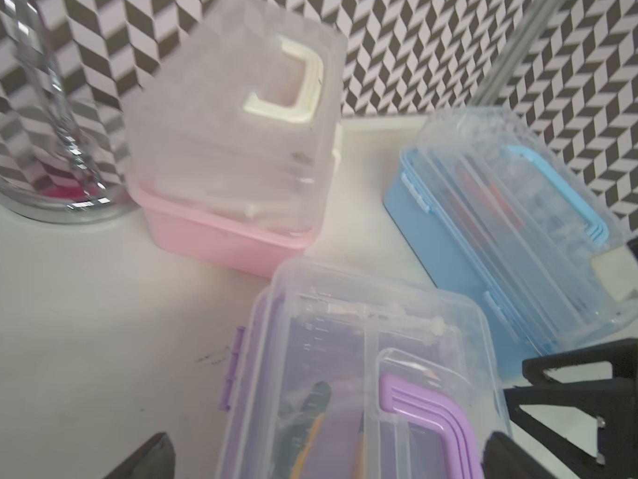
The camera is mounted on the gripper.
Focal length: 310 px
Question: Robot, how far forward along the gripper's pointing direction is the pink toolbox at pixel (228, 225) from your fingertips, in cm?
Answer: 17.6 cm

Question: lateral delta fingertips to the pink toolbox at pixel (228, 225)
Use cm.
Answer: 6.4 cm left

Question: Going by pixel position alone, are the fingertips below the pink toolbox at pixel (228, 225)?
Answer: yes

